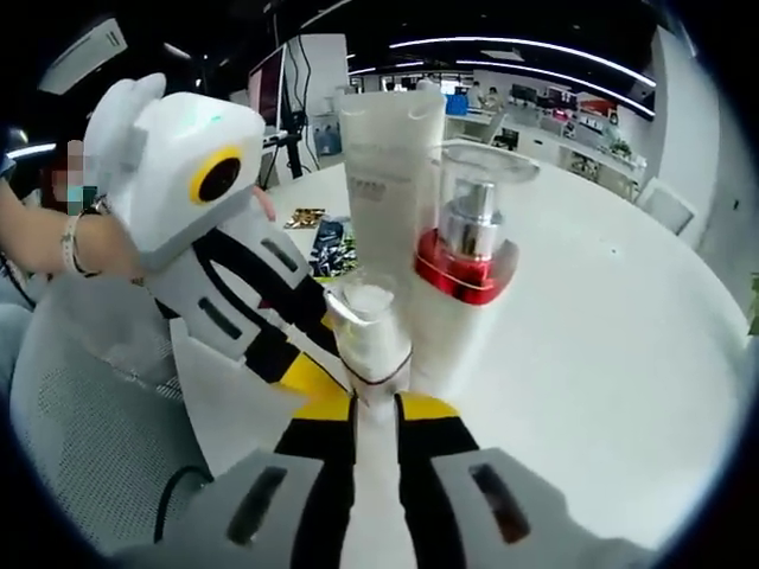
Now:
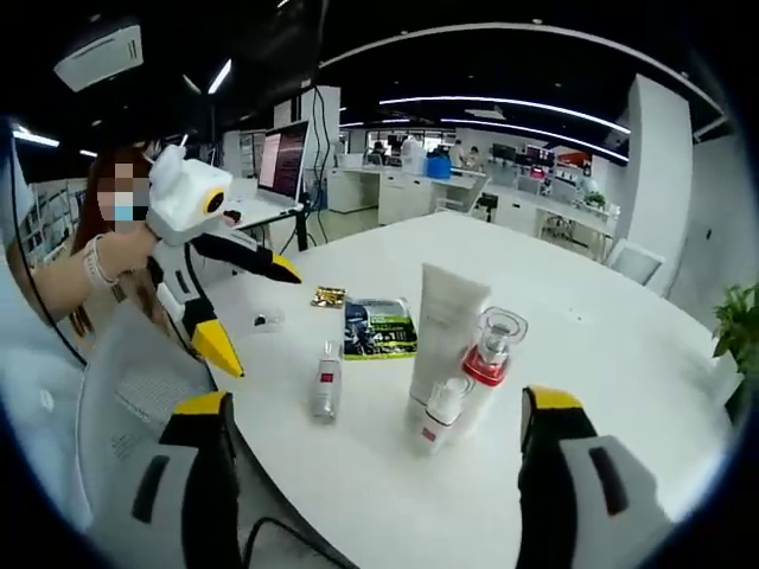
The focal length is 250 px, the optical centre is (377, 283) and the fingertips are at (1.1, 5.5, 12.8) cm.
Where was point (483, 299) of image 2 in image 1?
[436, 125]
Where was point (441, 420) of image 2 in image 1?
[364, 375]
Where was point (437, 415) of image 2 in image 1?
[357, 367]
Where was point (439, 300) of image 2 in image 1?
[366, 145]
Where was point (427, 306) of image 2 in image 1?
[351, 160]
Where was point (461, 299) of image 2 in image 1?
[401, 135]
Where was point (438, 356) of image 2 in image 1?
[371, 252]
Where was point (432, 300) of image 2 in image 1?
[355, 147]
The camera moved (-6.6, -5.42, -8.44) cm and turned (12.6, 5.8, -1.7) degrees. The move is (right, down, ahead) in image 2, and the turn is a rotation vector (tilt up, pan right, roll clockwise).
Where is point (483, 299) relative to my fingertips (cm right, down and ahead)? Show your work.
In image 1: (436, 125)
Lens distortion: too large to triangulate
Depth by eye ≈ 17.6 cm
Right of the camera ≈ 8.0 cm
Down from the camera ≈ 1.2 cm
From the fingertips = (right, down, depth) - fingertips = (8.0, 1.2, 17.6) - (1.1, 5.5, 12.8) = (6.9, -4.3, 4.8) cm
Between the fingers? no
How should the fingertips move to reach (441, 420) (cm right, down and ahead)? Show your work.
In image 1: (364, 375)
Lens distortion: too large to triangulate
Depth by eye ≈ 18.4 cm
Right of the camera ≈ 5.5 cm
Down from the camera ≈ 11.6 cm
From the fingertips = (right, down, depth) - fingertips = (5.5, 11.6, 18.4) - (1.1, 5.5, 12.8) = (4.4, 6.1, 5.6) cm
Between the fingers? no
